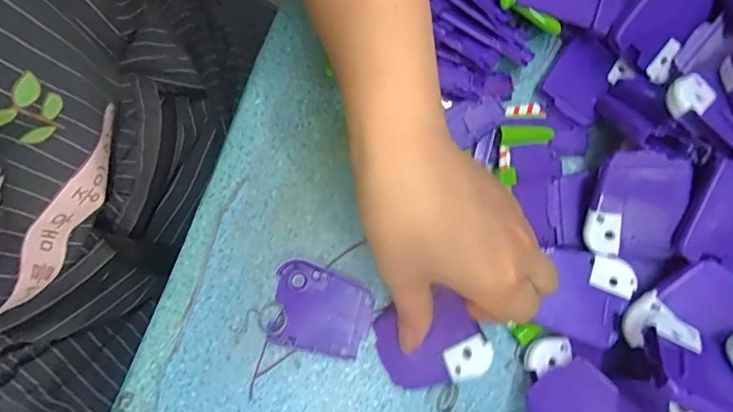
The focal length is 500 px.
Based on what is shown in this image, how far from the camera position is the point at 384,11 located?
224 mm

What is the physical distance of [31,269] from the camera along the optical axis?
0.967ft

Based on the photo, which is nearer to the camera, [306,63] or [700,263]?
[700,263]

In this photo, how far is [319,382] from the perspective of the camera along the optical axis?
30.5 centimetres

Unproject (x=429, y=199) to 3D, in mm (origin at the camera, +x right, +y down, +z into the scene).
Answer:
(28, -3, 227)

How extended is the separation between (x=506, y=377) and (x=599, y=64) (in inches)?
8.40

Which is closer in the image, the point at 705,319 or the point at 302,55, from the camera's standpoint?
the point at 705,319

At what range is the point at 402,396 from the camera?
12.05 inches

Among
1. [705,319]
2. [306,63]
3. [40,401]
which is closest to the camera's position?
[705,319]

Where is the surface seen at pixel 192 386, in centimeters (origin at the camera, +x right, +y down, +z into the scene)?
(-10.4, 10.8, 30.2)

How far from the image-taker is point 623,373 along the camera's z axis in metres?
0.29

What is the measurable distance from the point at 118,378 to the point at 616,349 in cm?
35.3

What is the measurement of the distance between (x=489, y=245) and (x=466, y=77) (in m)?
0.13

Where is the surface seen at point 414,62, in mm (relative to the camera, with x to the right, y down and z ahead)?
(22, -67, 234)

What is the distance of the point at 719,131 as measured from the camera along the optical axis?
0.27m

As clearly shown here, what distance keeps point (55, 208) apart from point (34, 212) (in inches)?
0.42

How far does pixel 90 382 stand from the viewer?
15.10 inches

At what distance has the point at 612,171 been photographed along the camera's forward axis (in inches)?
11.45

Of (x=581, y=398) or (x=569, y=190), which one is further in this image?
(x=569, y=190)

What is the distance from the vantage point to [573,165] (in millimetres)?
334

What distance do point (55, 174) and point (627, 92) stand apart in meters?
0.35

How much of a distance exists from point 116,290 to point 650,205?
0.38 metres

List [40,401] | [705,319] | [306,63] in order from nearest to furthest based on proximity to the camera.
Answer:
[705,319]
[306,63]
[40,401]
